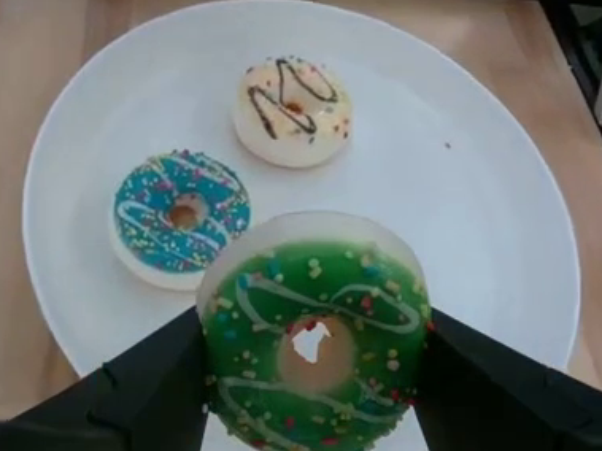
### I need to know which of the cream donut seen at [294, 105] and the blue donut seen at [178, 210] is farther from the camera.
cream donut

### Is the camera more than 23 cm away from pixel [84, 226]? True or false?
False

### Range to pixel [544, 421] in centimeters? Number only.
6.2

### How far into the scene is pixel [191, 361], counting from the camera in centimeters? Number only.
8.2

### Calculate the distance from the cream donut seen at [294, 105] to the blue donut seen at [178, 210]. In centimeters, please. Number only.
6.6

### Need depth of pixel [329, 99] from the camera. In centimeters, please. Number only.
21.0

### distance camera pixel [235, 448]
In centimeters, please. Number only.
14.2

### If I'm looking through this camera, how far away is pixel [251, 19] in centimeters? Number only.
22.2

